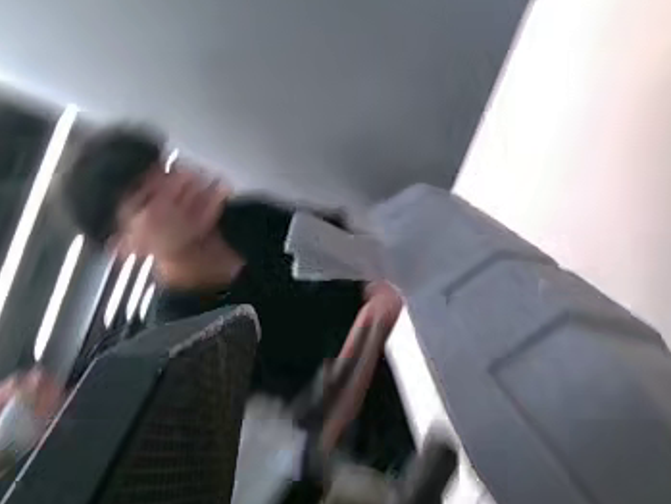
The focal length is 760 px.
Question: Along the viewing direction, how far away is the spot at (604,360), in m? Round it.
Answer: Around 0.08 metres.

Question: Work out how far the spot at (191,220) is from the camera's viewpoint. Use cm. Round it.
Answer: Around 97 centimetres.

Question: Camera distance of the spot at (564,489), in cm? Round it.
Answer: Maybe 7 centimetres.

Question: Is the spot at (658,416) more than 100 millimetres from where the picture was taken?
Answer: no

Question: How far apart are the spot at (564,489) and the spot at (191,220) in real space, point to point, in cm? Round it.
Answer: ~92 centimetres

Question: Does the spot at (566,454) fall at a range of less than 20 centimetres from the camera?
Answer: yes

